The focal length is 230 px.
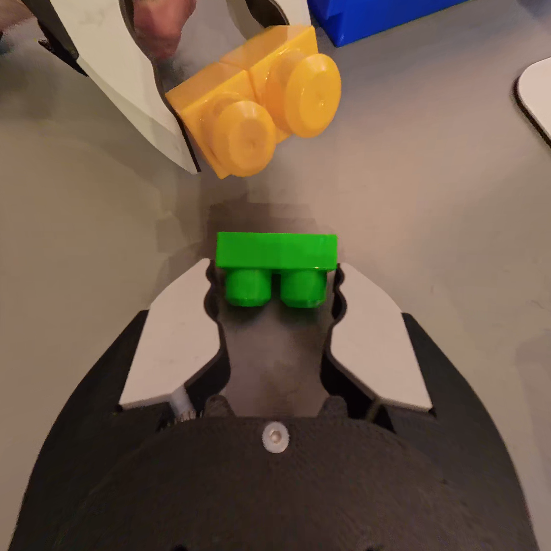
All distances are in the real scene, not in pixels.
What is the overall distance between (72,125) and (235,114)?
18.2cm

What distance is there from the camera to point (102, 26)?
8.7 cm

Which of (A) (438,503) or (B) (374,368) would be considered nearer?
(A) (438,503)

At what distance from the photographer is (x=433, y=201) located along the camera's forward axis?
160 millimetres

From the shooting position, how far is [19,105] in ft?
0.598

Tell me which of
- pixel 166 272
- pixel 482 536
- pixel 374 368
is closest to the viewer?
pixel 482 536

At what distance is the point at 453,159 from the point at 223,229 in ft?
0.566

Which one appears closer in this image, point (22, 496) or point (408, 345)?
point (408, 345)

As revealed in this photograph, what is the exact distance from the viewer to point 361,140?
6.76 inches

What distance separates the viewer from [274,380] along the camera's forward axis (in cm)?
13.7

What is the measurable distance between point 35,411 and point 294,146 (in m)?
0.237

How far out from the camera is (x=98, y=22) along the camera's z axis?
0.087 metres

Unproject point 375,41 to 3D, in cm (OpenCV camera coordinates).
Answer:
(8.3, -19.3, 19.1)

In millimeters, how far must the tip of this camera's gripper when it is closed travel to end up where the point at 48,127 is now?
207

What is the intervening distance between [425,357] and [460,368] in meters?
0.094

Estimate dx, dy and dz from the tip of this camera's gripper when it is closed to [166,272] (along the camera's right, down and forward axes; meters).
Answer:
(-0.072, 0.006, 0.008)

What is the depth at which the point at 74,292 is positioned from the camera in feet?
0.493

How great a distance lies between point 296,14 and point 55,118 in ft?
0.639

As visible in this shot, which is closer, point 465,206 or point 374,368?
point 374,368

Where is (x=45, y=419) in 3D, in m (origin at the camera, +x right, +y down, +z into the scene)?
(-0.134, 0.084, 0.134)

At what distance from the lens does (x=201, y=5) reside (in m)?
0.203

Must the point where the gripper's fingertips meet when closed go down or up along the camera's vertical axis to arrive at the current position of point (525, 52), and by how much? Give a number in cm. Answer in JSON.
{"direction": "up", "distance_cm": 17.2}

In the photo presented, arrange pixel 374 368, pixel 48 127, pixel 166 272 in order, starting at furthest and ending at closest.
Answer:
pixel 48 127, pixel 166 272, pixel 374 368

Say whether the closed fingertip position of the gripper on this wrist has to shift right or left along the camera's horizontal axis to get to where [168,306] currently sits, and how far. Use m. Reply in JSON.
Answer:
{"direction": "left", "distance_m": 0.043}

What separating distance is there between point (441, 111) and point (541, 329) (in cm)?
16.6

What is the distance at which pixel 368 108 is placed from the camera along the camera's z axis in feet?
0.582

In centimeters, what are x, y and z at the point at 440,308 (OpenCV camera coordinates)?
(10.3, 2.1, 14.5)
